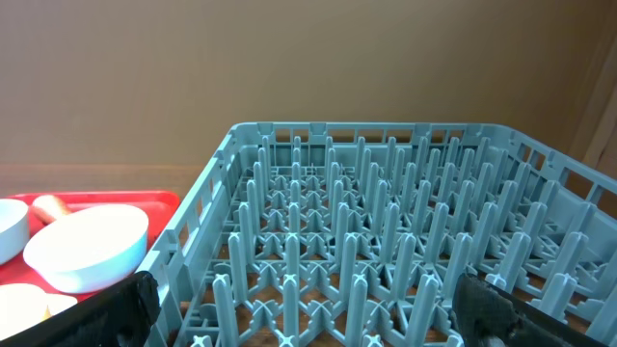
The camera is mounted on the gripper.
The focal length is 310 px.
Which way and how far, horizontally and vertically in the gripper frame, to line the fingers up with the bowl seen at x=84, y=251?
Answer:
left 24.7 centimetres and down 15.1 centimetres
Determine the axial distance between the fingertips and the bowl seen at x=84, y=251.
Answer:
20.4 centimetres
